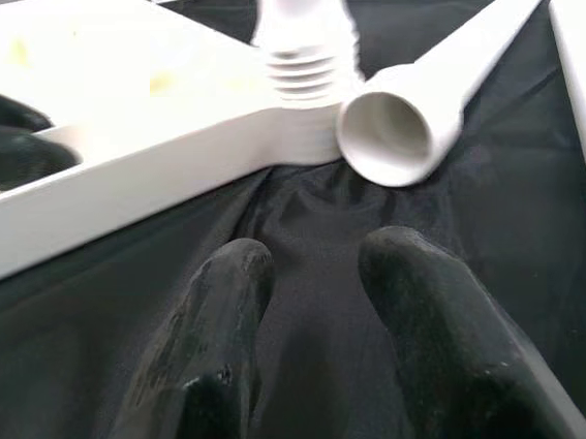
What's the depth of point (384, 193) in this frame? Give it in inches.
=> 7.6
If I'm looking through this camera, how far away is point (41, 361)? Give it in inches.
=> 5.6
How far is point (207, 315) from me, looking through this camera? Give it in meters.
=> 0.067
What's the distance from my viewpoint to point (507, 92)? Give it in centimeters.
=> 25.4
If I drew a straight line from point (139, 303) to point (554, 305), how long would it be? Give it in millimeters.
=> 147
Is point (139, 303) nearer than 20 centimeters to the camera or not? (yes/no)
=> Yes
